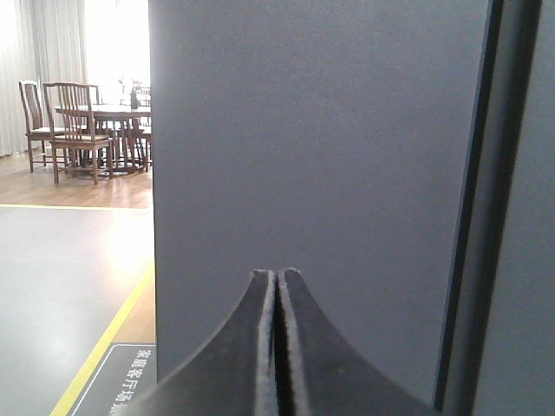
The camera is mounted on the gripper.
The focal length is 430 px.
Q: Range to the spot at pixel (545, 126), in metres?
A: 0.438
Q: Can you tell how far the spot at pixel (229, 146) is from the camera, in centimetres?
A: 50.1
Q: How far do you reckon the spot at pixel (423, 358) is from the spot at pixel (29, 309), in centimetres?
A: 191.6
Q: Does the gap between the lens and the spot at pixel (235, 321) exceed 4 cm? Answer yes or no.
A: yes
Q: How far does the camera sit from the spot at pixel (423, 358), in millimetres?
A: 574
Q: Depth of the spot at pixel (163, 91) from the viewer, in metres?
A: 0.486
